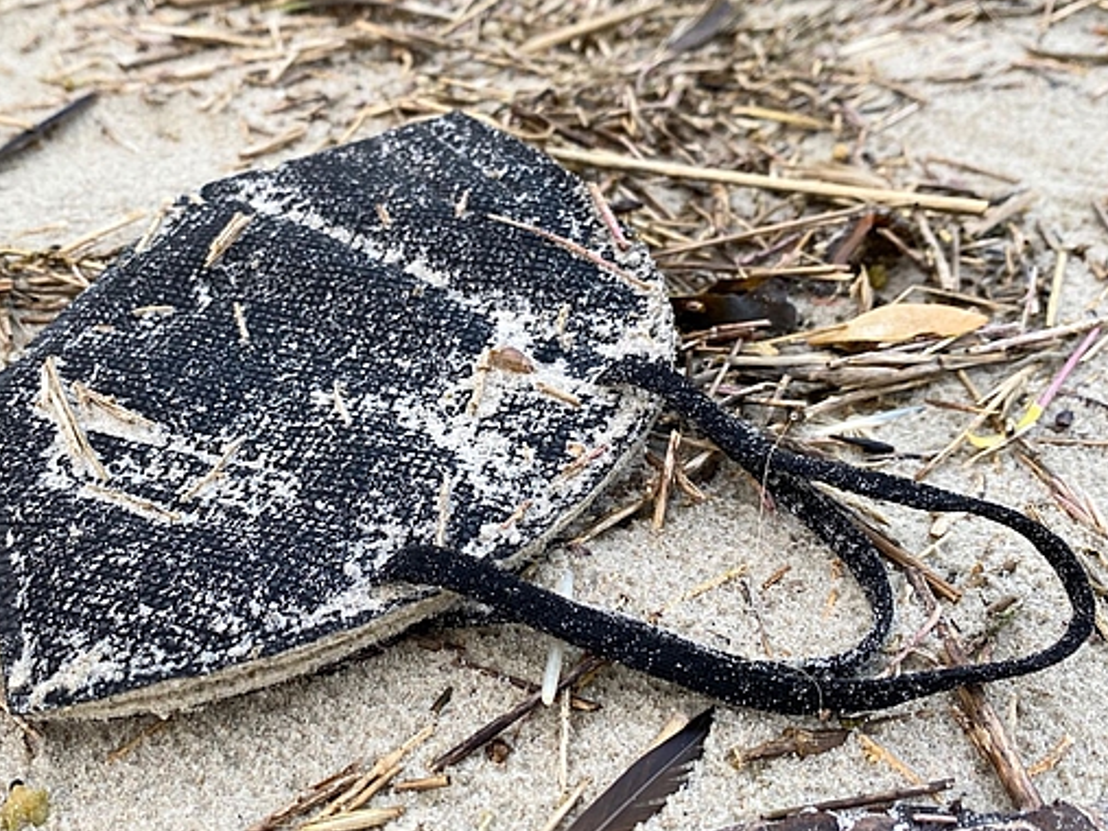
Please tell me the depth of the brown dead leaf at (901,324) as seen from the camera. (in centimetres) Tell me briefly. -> In camera coordinates, the brown dead leaf at (901,324) has a depth of 32.2cm.
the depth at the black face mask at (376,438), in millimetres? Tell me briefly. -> The black face mask at (376,438) has a depth from the camera of 281mm.
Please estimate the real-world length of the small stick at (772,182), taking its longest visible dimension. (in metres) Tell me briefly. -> Taking its longest dimension, the small stick at (772,182) measures about 0.089m.
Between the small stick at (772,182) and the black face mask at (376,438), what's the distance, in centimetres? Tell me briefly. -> Straight-line distance, the small stick at (772,182) to the black face mask at (376,438): 12.2cm.
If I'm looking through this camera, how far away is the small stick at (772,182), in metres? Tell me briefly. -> The range from the camera to the small stick at (772,182) is 0.358m.
